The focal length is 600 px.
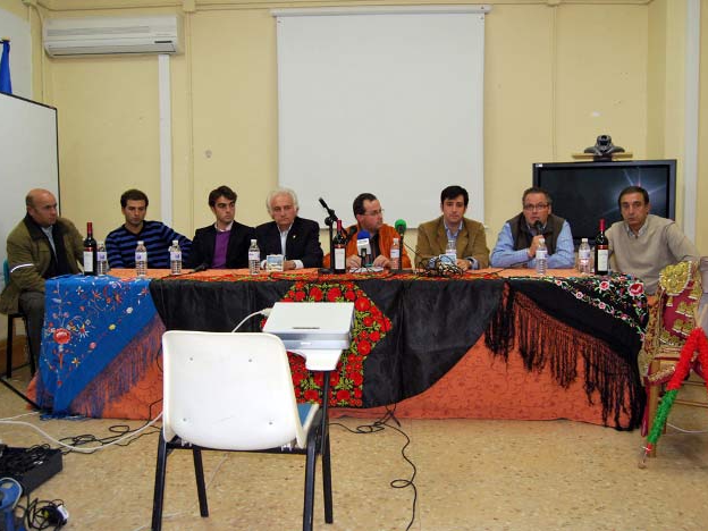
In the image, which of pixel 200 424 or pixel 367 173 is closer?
pixel 200 424

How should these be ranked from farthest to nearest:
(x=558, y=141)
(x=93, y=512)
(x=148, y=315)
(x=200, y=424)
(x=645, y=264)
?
1. (x=558, y=141)
2. (x=645, y=264)
3. (x=148, y=315)
4. (x=93, y=512)
5. (x=200, y=424)

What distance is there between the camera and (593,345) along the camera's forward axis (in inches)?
102

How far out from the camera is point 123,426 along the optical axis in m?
2.75

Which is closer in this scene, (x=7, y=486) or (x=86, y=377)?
(x=7, y=486)

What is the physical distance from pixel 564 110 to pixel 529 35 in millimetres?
639

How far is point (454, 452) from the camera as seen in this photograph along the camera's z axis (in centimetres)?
239

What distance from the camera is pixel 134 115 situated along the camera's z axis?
4815 millimetres

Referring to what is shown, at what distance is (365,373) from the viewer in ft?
8.84

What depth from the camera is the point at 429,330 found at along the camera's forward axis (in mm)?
2678

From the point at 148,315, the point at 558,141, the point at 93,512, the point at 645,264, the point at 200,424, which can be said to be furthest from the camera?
the point at 558,141

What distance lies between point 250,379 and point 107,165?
4.03 metres

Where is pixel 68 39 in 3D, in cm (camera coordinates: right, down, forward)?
(-223, -177, 466)

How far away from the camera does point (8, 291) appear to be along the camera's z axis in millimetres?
3623

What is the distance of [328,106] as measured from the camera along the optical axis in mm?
4615

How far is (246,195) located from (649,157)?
3159 millimetres

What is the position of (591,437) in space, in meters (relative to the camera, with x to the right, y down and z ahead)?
(1.01, 0.73, 2.52)

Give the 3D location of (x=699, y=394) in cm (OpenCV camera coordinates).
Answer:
(181, 68, 312)

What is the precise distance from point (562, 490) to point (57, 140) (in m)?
4.26

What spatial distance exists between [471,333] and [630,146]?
2.85m

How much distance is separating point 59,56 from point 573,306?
437 cm

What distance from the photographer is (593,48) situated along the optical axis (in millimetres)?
4599

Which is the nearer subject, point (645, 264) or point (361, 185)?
point (645, 264)
